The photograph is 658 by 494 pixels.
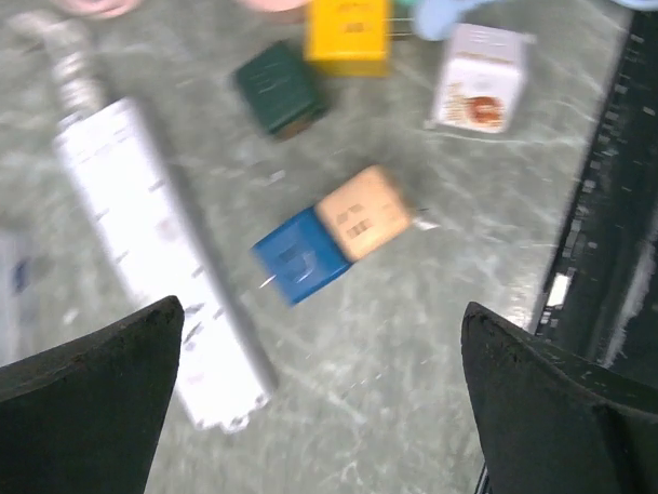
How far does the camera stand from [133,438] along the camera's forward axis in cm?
11.3

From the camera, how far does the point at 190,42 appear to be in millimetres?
430

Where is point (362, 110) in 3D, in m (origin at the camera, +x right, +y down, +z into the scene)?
(0.030, -0.120, 0.414)

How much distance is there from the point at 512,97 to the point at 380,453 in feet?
1.105

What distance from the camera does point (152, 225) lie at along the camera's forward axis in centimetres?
42.0

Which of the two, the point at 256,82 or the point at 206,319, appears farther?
the point at 206,319

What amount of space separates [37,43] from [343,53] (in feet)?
1.017

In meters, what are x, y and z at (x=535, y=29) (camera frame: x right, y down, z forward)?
(0.173, -0.182, 0.385)

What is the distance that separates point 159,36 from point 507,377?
44.4cm

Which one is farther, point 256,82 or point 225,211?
point 225,211

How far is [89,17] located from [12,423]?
0.476 metres

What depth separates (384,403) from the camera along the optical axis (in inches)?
17.29

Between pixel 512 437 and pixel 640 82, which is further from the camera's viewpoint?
pixel 640 82

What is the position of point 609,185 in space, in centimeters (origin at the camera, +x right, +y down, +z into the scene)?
(23.9, -5.2, 38.8)

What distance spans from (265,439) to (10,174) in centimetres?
36.7

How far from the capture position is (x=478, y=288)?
415 millimetres

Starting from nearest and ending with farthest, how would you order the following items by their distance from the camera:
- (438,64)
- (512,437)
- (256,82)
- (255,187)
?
(512,437) → (256,82) → (438,64) → (255,187)

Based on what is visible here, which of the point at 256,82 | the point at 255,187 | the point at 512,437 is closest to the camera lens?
the point at 512,437

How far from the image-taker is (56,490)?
0.274 feet

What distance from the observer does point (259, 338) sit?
451 mm

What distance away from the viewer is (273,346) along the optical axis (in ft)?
1.474

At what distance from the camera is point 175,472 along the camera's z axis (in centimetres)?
48.0

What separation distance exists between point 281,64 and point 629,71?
0.285m
